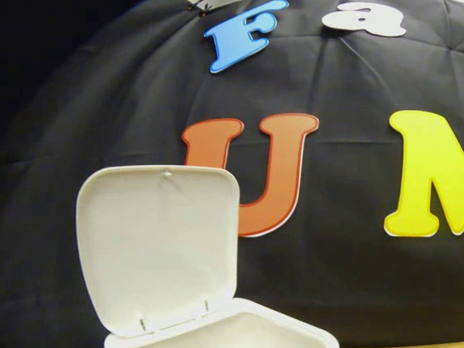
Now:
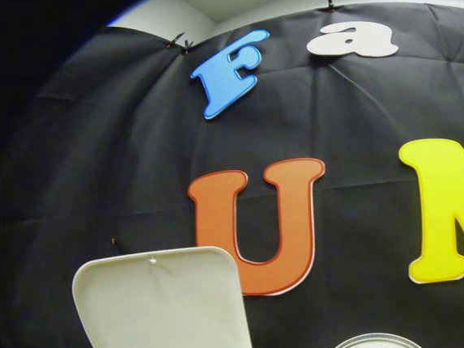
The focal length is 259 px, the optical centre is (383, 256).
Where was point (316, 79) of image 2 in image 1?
[324, 48]
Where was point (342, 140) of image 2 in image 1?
[339, 102]
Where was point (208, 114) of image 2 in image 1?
[214, 68]
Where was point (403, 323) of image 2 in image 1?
[374, 274]
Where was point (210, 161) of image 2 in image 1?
[208, 110]
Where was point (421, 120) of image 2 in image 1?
[414, 95]
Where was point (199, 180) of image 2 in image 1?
[195, 125]
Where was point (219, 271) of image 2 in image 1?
[222, 195]
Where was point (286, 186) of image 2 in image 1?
[280, 136]
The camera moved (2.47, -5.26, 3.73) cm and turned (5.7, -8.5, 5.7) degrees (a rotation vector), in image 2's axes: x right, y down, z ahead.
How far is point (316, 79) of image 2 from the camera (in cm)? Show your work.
Match in image 1: (324, 48)
Lens distortion: too large to triangulate
Estimated depth: about 43.1 cm
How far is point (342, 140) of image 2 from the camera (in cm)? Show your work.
Match in image 1: (339, 102)
Lens distortion: too large to triangulate
Estimated depth: about 44.8 cm
